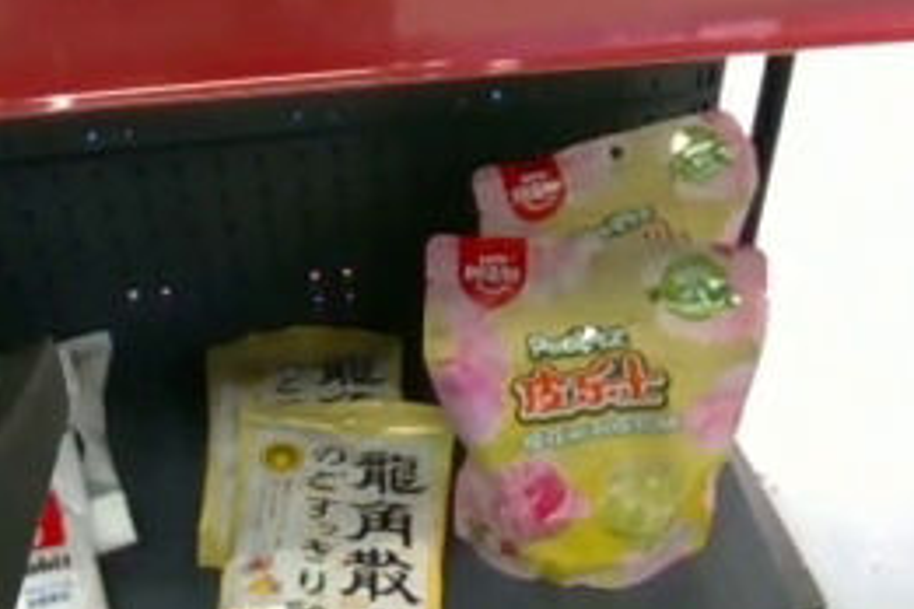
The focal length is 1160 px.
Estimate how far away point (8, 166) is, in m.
0.70
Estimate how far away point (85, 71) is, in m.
0.32
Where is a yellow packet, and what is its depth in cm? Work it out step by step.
Location: (334, 505)
Edges: (235, 534), (442, 545)
Size in the image = √((442 − 235)² + (545 − 534)²) = 207 px
Physical size ≈ 12.1 cm
Depth = focal length × physical size ÷ size in the image = 1160 × 12.1 ÷ 207 = 67.8 cm
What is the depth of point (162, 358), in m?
0.81
